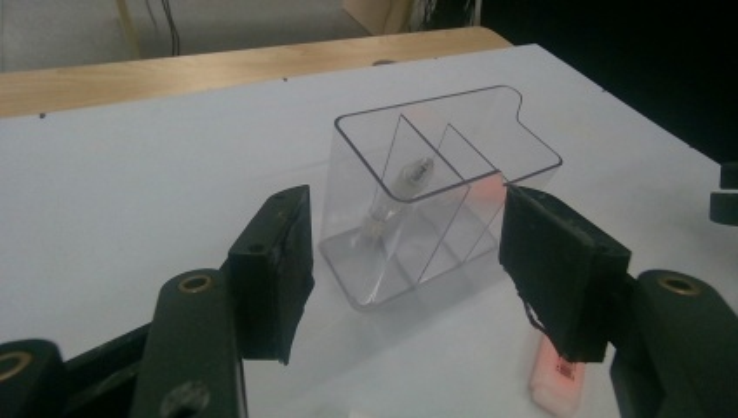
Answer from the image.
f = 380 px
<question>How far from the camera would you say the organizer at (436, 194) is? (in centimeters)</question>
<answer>It's 16 centimeters away.</answer>
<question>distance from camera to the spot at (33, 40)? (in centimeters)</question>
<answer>149 centimeters.</answer>
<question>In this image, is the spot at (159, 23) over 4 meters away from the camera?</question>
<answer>no</answer>
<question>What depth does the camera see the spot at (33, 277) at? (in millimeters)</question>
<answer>Roughly 208 millimeters from the viewpoint.</answer>
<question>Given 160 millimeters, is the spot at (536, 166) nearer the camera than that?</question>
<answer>no</answer>
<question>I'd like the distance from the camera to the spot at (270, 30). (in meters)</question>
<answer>Around 1.84 meters.</answer>
